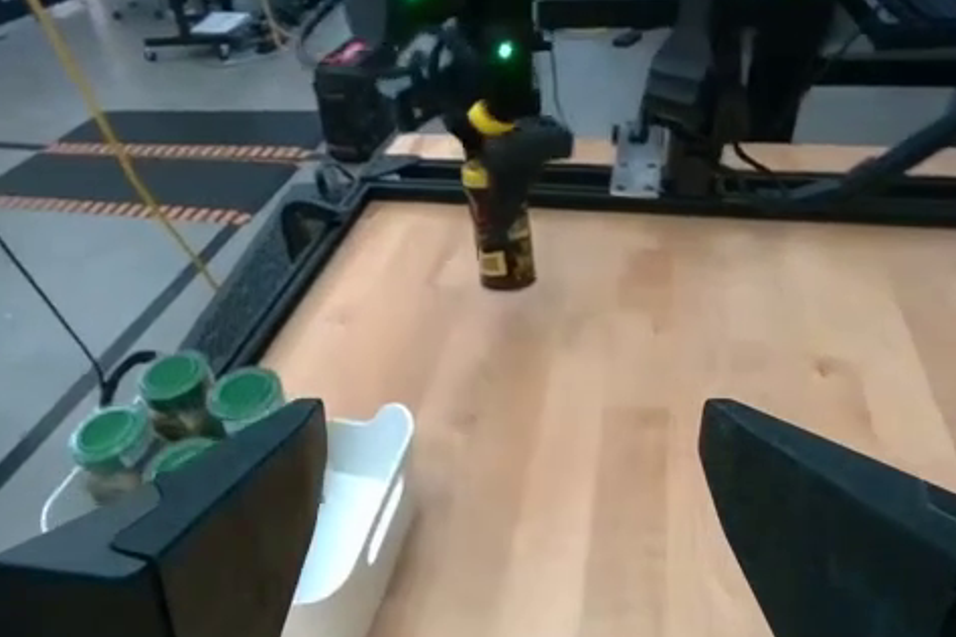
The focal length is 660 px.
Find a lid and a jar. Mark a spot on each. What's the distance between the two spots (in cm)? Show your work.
Lid: pixel (108, 437), depth: about 37.4 cm
Jar: pixel (178, 377), depth: about 40.7 cm
Gap in the image plane: about 4.2 cm
Depth gap = 40.7 - 37.4 = 3.3 cm
Straight-line distance = sqrt(gap in the image plane^2 + depth gap^2) = sqrt(4.2^2 + 3.3^2) = 5.3 cm
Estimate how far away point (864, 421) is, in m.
0.468
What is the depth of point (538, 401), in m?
0.514
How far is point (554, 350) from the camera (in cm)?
55.5
